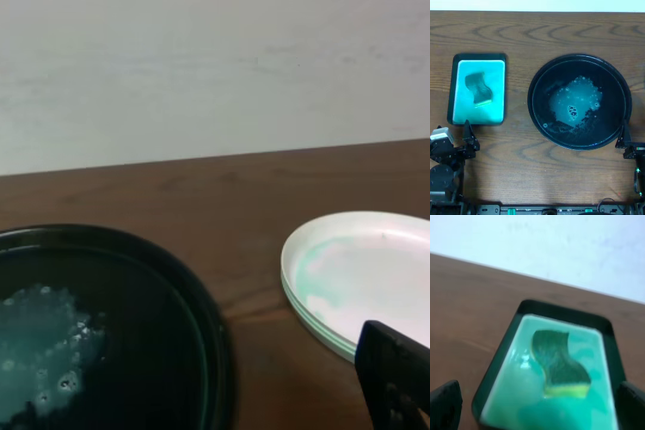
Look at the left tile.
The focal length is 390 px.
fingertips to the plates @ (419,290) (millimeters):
313
